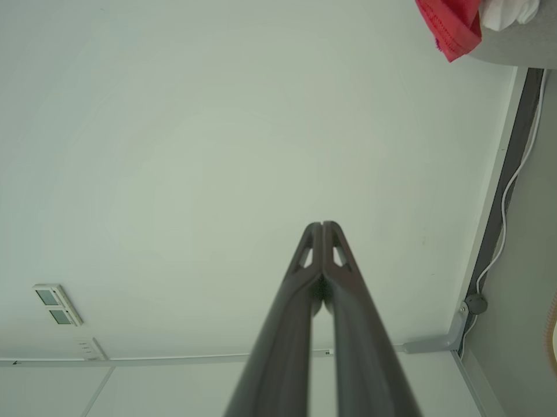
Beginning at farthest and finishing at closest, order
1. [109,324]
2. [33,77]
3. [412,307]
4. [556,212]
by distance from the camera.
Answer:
[109,324] > [412,307] > [33,77] > [556,212]

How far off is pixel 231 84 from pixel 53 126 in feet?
1.255

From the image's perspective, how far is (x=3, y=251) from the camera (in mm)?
804

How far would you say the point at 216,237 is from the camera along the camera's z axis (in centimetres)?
73.9

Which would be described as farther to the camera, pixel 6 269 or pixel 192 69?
pixel 6 269

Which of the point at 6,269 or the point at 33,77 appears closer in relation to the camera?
the point at 33,77

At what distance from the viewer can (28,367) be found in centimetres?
100.8

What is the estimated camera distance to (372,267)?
752 millimetres

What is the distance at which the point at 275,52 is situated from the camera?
533 millimetres

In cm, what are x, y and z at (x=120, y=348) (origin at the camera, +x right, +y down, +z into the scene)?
(-49.8, 44.9, 96.7)

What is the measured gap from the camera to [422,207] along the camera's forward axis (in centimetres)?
65.7

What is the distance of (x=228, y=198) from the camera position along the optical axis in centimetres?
68.4

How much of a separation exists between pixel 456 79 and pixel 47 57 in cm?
78.0

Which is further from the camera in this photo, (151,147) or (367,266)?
(367,266)

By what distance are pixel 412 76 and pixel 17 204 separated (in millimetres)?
930

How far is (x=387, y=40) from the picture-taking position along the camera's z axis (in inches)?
19.83

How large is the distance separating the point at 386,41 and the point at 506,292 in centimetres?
64.8

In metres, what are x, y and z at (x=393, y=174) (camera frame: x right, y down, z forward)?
(0.262, -0.077, 0.625)

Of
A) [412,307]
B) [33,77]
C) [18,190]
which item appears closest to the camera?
[33,77]

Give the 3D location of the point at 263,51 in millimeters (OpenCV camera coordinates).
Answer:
(-26, -290, 534)

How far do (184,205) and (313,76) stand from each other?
409 millimetres

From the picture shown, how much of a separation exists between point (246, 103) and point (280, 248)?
360 mm

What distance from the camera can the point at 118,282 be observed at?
0.830 m
